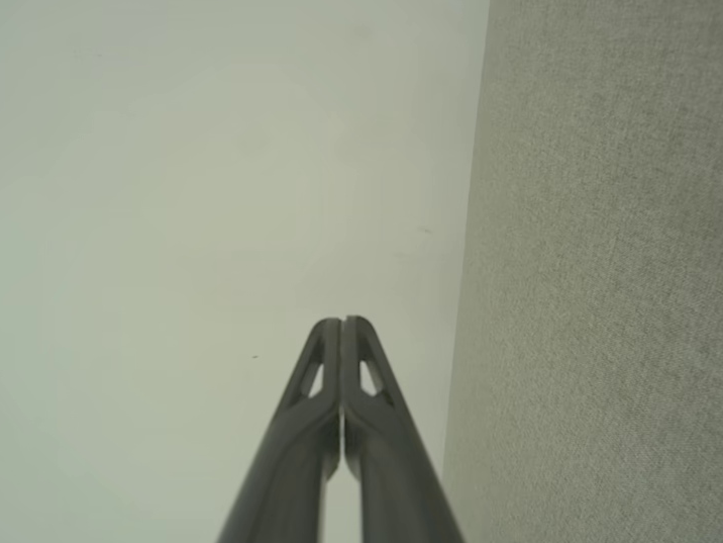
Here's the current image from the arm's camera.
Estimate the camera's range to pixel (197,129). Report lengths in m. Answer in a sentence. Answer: In camera coordinates, pixel (197,129) has a depth of 0.580 m.
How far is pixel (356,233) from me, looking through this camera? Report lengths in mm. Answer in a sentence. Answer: Pixel (356,233) appears at a camera distance of 646 mm.
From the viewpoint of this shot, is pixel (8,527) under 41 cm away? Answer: no
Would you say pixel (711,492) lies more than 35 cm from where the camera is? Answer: no
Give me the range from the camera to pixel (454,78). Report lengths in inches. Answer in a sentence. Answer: From where the picture was taken, pixel (454,78) is about 22.3 in away.
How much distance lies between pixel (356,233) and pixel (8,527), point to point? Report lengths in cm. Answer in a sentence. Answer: A string stretched from pixel (356,233) to pixel (8,527) would measure 84.0 cm.
